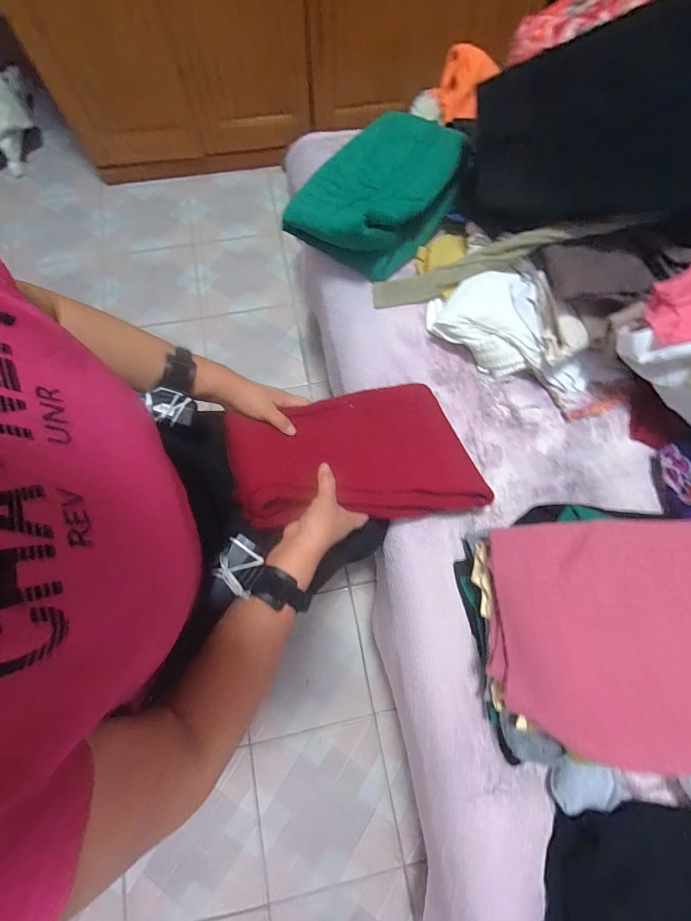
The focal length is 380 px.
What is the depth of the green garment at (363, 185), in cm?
67.3
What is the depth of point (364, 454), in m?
0.506
